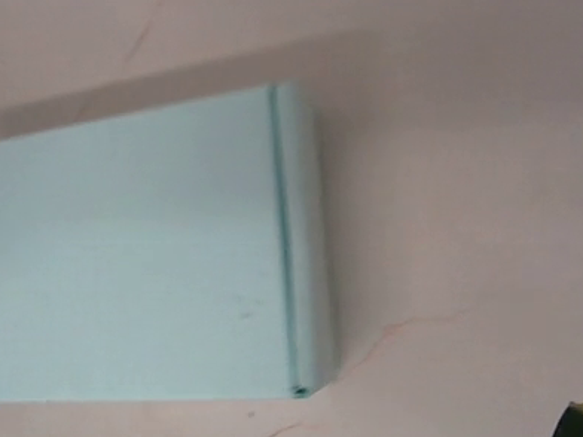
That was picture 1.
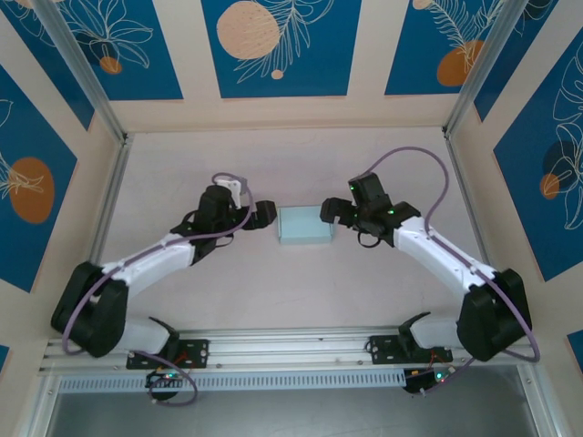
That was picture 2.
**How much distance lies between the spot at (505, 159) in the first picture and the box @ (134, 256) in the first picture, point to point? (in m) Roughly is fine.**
0.13

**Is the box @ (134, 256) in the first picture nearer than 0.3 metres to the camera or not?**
yep

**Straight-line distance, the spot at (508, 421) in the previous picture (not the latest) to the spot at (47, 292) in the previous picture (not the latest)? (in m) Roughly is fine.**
0.17

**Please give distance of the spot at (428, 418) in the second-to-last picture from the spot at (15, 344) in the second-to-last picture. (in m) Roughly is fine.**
0.16

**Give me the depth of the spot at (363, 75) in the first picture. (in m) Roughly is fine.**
0.23

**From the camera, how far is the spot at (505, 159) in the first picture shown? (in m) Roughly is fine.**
0.21

